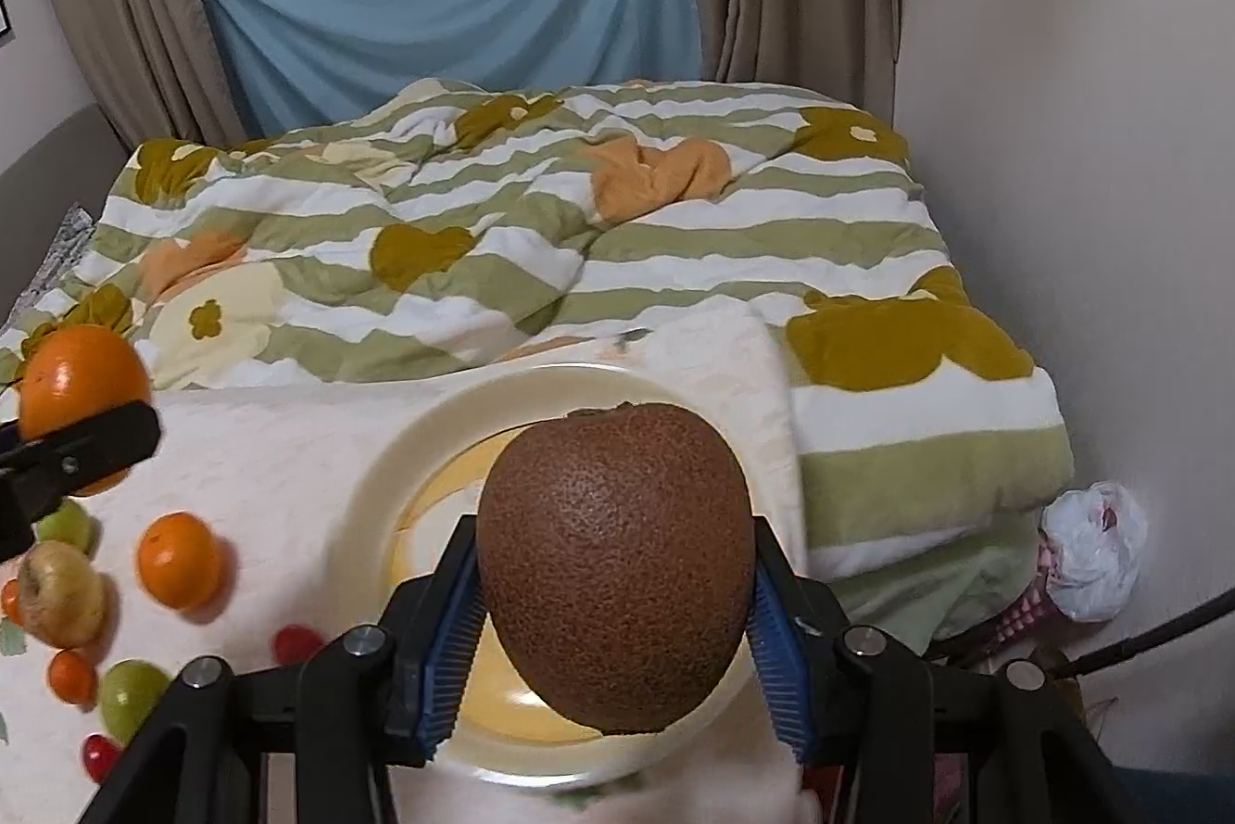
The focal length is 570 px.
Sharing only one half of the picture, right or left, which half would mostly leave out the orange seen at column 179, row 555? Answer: Right.
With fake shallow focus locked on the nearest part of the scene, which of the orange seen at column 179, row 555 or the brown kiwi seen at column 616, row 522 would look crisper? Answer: The brown kiwi.
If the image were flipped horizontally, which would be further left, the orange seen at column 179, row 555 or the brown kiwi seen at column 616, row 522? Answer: The brown kiwi.
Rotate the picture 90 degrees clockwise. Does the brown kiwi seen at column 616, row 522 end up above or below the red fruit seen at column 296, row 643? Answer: Below.
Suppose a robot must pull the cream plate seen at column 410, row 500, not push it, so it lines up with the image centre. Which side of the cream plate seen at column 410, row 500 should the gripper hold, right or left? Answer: Right.
